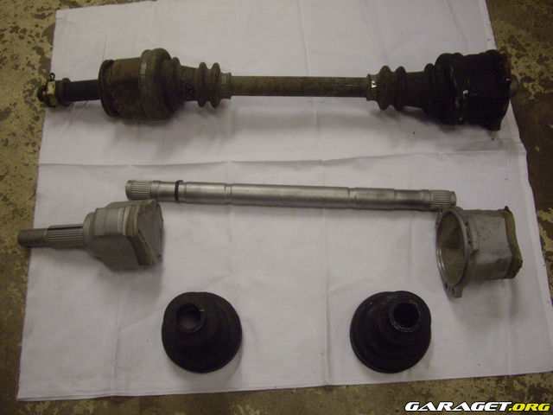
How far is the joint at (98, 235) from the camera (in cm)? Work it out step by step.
Edges: (17, 241), (164, 232)
Real size ≈ 17.0 cm
Size in pixels = √((164 − 17)² + (241 − 232)²) = 147 px
Focal length ≈ 610 px
Distance from the camera = focal length × real size / size in pixels = 610 × 17.0 / 147 = 70.5 cm
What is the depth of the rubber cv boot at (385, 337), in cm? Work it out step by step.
Edges: (390, 291), (390, 374)
Real size ≈ 8.9 cm
Size in pixels = 374 − 291 = 83 px
Distance from the camera = focal length × real size / size in pixels = 610 × 8.9 / 83 = 65.4 cm
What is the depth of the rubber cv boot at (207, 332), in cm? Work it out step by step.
Edges: (201, 291), (201, 373)
Real size ≈ 8.8 cm
Size in pixels = 373 − 291 = 82 px
Distance from the camera = focal length × real size / size in pixels = 610 × 8.8 / 82 = 65.5 cm
